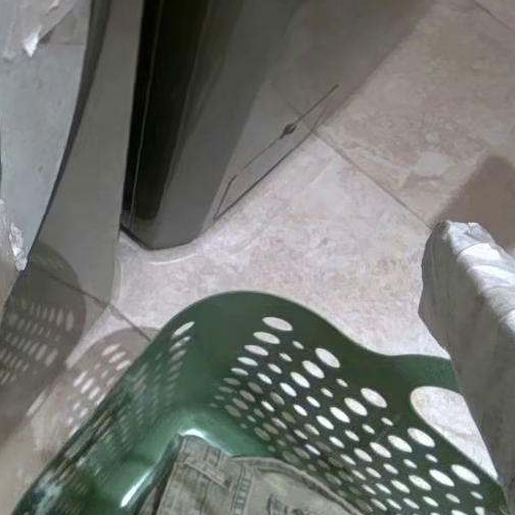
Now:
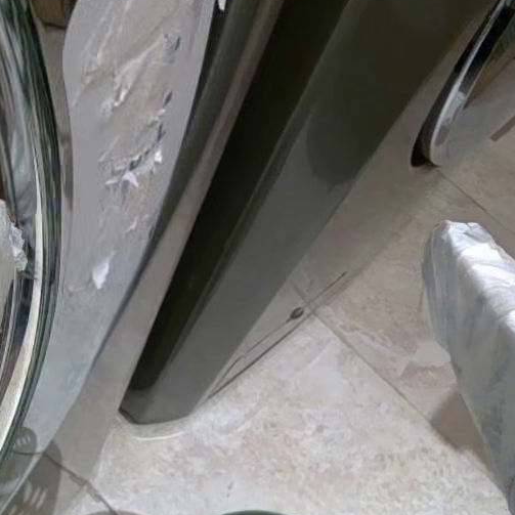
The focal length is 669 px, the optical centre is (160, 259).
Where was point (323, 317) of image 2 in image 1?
[324, 137]
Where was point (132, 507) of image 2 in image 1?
[153, 323]
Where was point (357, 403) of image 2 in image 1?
[360, 216]
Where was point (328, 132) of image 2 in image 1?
out of view
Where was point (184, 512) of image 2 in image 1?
hidden
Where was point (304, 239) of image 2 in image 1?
[274, 43]
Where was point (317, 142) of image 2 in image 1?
out of view
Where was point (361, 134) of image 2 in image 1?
out of view
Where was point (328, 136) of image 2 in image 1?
out of view
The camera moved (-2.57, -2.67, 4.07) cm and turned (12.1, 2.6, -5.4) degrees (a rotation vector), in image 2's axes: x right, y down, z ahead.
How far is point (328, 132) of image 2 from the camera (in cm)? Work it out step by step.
Same point in image 1: out of view, so can't triangulate
Depth by eye ≈ 31.0 cm
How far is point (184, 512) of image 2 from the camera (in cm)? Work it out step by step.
Same point in image 1: hidden, so can't triangulate
Depth by eye ≈ 65.1 cm
